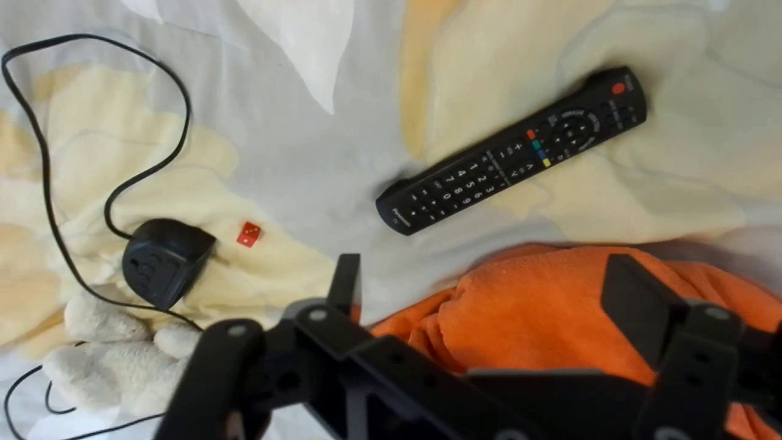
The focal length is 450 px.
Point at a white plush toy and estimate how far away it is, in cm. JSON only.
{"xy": [116, 373], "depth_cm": 47.5}
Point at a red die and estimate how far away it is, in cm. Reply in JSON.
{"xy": [248, 234], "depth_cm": 40.7}
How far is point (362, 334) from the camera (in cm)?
10.5
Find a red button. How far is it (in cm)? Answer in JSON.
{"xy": [619, 88], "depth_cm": 30.1}
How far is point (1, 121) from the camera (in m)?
0.39
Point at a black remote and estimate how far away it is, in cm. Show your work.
Location: (512, 152)
Opposite edges: (379, 214), (641, 87)
Size in pixels = √((641 − 379)² + (214 − 87)²) = 291 px
Physical size ≈ 21.0 cm
Distance from the camera = focal length × physical size ÷ size in pixels = 450 × 21.0 ÷ 291 = 32.5 cm
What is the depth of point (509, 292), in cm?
34.5
